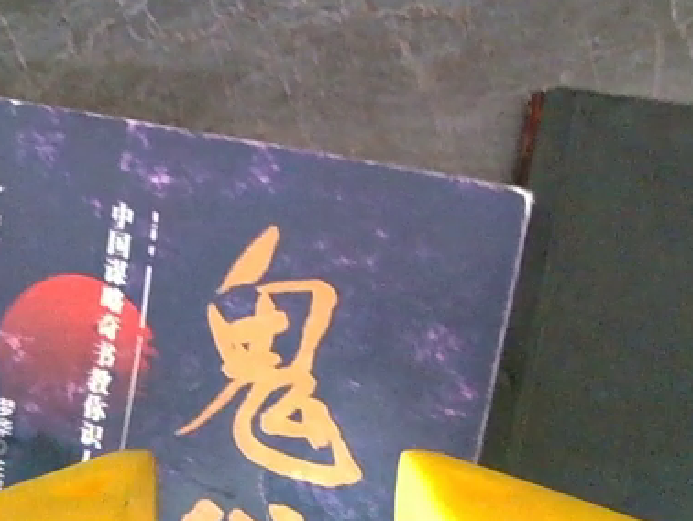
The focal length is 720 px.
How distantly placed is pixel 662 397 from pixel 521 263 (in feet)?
0.111

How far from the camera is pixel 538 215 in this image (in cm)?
13.6

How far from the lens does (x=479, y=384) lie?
0.135 m

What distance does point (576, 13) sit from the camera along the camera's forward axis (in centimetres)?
14.9

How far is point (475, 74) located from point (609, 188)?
37 millimetres

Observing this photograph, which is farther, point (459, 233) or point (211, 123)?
point (211, 123)

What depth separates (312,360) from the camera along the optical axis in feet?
0.450

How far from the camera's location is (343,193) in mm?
135

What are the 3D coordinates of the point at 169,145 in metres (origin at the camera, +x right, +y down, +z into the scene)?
(-0.035, -0.023, 0.139)

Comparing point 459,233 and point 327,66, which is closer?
point 459,233

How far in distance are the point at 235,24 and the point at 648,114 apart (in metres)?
0.086

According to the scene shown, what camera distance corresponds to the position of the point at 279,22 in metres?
0.155

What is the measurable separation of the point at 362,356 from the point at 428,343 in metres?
0.012

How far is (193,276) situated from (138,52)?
2.26 inches

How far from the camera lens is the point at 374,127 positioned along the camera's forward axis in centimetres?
15.4

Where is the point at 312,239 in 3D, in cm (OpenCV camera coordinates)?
(-0.7, -0.4, 13.6)

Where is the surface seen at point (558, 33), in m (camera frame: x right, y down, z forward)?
(0.043, -0.047, 0.149)

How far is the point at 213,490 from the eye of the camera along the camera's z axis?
0.140 meters

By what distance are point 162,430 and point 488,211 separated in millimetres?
76

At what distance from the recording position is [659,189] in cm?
13.3
